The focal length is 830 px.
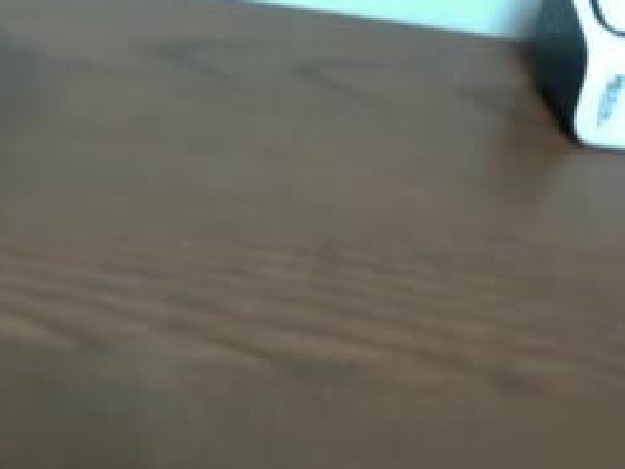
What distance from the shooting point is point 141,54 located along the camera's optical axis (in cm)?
49.3

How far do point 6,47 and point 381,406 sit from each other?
1.023ft

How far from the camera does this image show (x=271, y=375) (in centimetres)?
31.4

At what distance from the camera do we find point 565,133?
505mm

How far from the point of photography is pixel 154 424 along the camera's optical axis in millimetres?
288

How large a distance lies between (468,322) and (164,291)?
12.9cm

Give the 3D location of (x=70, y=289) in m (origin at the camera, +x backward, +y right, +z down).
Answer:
(-0.330, -0.097, 0.022)

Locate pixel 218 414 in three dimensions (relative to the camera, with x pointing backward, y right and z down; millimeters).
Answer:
(-296, -34, 64)

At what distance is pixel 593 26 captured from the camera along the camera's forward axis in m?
0.475

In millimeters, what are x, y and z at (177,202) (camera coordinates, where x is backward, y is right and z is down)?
(-387, -63, -15)

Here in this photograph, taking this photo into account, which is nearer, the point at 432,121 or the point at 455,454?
the point at 455,454

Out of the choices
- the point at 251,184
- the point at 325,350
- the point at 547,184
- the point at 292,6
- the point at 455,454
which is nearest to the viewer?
the point at 455,454

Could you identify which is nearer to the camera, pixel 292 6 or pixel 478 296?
pixel 478 296

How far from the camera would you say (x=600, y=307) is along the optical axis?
0.380m

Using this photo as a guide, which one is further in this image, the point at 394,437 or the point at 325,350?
the point at 325,350

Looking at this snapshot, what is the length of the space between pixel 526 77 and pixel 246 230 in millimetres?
272

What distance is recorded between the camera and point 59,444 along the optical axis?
0.901 feet

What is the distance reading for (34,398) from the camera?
28.6cm

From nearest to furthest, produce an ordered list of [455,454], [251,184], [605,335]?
[455,454], [605,335], [251,184]

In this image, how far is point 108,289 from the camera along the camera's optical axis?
33.4cm

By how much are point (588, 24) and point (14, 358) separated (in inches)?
14.21

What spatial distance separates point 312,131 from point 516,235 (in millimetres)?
124

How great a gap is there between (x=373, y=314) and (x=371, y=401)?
47 mm
